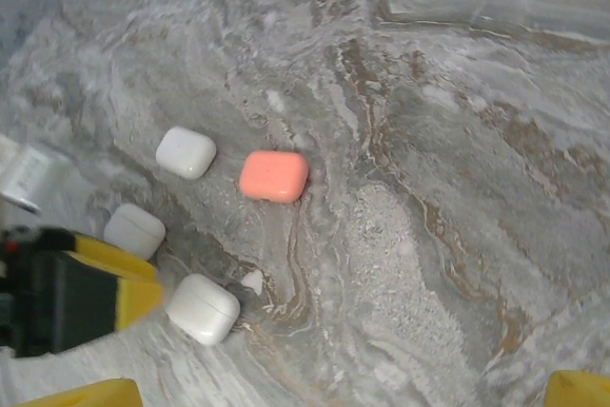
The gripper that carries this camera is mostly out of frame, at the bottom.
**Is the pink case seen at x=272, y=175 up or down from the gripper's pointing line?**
Down

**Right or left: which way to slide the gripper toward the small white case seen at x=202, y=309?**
Left

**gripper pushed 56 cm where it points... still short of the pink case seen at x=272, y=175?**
No

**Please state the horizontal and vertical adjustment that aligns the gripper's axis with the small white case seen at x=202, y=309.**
Left: 10.7 cm; down: 11.5 cm

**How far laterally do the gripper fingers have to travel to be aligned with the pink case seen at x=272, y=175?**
Left: 5.6 cm

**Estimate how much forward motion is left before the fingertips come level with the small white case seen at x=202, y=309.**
Around 19.9 cm

